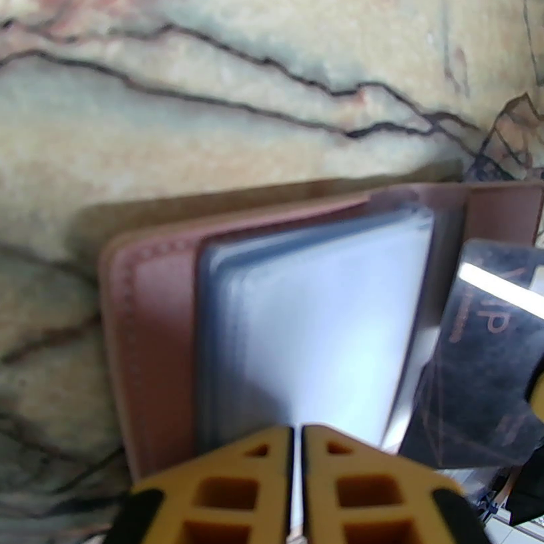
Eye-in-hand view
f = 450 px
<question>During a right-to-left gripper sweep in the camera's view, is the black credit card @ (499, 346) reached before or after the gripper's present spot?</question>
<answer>before</answer>
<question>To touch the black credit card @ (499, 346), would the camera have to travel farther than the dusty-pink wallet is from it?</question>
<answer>yes</answer>
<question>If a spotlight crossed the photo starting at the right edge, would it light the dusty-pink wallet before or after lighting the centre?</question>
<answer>after</answer>
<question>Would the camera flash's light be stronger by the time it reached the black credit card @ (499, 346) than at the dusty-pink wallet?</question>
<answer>no</answer>
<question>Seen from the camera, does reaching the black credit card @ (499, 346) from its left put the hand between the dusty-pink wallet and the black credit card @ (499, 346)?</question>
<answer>yes</answer>
